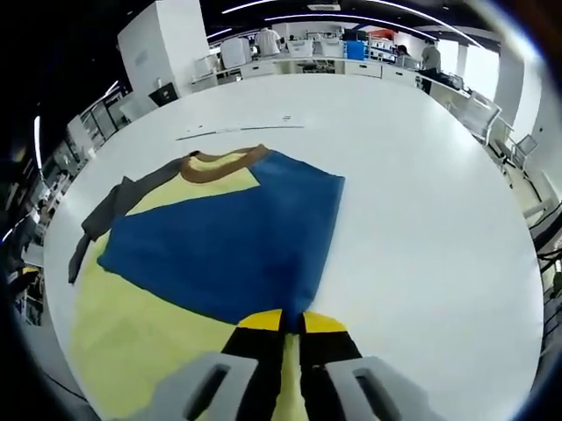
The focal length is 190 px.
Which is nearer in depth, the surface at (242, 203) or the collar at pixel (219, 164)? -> the surface at (242, 203)
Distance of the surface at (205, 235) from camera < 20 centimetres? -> yes
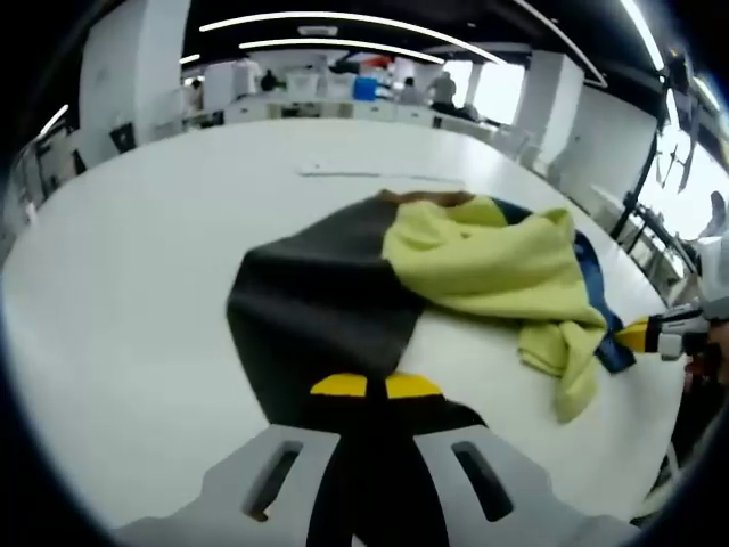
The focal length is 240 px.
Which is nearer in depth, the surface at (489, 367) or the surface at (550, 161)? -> the surface at (489, 367)
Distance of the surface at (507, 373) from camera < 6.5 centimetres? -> no
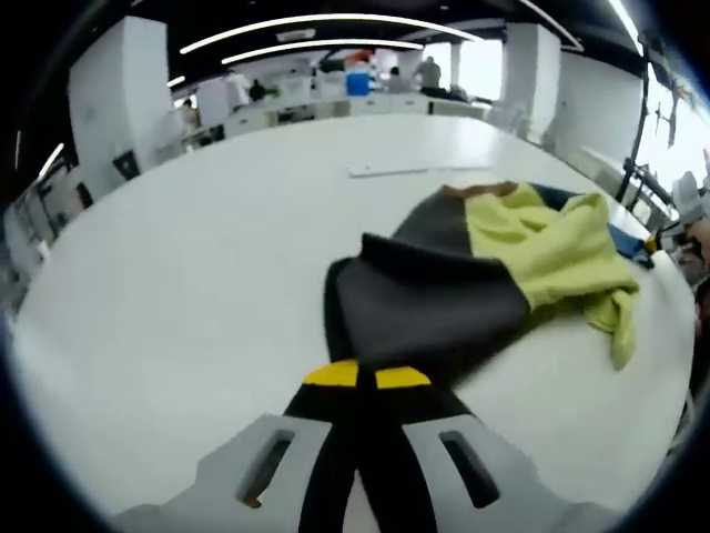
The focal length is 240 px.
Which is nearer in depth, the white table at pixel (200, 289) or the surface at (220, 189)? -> the white table at pixel (200, 289)
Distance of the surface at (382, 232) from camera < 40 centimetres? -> yes
